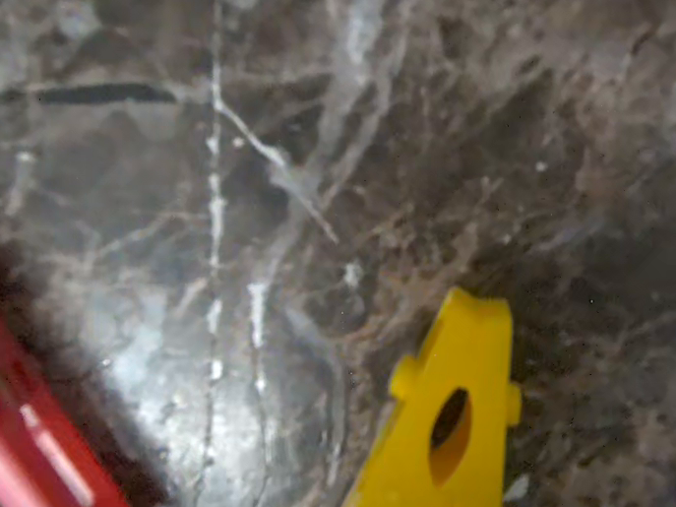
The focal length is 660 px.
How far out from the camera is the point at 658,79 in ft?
0.266

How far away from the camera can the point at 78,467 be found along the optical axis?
9.9cm

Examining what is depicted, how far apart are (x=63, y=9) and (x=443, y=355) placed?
63mm

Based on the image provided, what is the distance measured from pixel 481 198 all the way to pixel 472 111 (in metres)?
0.011

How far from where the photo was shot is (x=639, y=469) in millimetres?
91

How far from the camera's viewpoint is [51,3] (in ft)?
0.301

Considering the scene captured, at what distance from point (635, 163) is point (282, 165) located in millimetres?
47

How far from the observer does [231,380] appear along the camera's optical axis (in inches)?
3.87

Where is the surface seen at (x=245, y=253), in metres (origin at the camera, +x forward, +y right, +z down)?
(0.094, -0.012, 0.000)

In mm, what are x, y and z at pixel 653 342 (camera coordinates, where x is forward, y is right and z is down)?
(88, 45, 12)

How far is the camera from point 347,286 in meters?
0.093

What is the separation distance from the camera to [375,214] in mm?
90

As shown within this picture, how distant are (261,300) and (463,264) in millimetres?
28

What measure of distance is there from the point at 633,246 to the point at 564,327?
14mm

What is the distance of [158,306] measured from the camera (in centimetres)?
9.8

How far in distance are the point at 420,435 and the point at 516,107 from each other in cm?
4.1

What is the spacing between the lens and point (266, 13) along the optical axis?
0.088m

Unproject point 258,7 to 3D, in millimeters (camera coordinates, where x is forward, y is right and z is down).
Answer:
(88, -9, -29)
